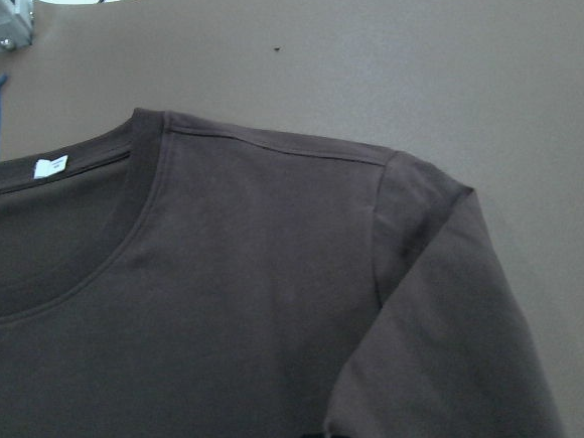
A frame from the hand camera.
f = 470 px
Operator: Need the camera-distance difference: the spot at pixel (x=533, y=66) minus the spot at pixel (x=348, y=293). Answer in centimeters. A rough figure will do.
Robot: about 4 cm
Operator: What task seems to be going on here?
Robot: It looks like a shirt is being folded or laid out on a flat surface.
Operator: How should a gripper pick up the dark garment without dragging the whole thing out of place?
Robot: Pinch a single edge of the fabric gently, lift it slowly and avoid sharp tugs.
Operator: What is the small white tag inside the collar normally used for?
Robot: It normally shows information such as the brand, size or care instructions.
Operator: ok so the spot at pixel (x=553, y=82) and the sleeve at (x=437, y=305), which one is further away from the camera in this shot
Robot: the spot at pixel (x=553, y=82)
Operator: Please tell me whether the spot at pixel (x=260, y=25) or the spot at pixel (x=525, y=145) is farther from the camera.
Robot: the spot at pixel (x=260, y=25)
